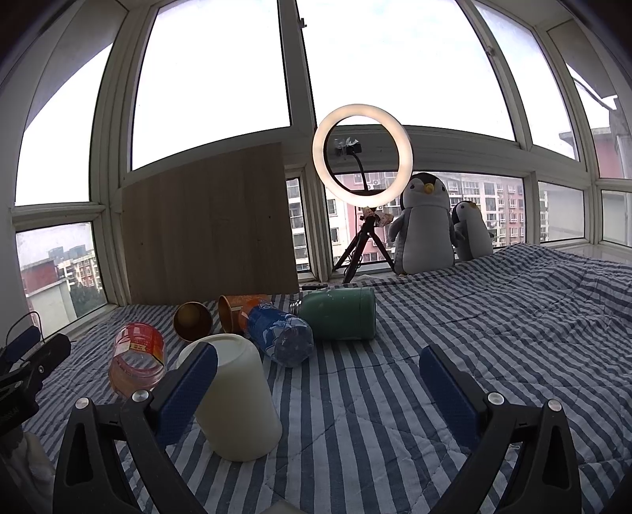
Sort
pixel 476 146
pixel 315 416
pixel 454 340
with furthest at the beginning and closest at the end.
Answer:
pixel 476 146, pixel 454 340, pixel 315 416

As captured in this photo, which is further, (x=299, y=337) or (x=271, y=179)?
(x=271, y=179)

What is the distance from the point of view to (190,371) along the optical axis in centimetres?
8.2

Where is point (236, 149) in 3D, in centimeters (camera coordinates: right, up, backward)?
(-22.8, 35.3, -60.3)

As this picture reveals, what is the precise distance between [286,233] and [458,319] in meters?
0.442

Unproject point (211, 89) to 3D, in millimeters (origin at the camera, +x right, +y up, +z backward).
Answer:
(-348, 611, -580)

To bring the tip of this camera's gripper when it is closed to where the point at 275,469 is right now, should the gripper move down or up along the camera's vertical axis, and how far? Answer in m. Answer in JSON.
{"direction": "down", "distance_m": 0.119}

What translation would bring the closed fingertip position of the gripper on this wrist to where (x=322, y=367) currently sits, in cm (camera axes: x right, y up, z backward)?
(0.7, -8.1, -16.2)

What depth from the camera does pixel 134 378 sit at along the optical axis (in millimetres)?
203

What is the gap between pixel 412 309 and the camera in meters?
0.412

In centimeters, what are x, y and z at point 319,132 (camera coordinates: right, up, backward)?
(0.7, 34.9, -53.1)

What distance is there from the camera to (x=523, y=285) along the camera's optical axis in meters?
0.395

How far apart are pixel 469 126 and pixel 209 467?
109.8 centimetres

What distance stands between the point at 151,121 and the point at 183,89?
0.526 feet

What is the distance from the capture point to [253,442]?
157 millimetres

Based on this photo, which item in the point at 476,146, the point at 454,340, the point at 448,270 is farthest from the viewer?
the point at 476,146

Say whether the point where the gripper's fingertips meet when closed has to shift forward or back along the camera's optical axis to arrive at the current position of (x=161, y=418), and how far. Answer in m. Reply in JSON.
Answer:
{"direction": "back", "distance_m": 0.074}

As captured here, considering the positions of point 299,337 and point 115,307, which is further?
point 115,307

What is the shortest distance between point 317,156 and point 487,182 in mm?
656

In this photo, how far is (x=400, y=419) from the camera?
18.4 centimetres

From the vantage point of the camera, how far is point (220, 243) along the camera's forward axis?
0.609 metres

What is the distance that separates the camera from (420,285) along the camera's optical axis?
0.522 meters

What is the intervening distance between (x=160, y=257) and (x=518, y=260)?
102.0 centimetres

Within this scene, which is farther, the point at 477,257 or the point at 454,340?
the point at 477,257

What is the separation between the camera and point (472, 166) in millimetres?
647

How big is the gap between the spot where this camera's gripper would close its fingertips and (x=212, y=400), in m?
0.091

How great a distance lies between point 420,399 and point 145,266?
0.765m
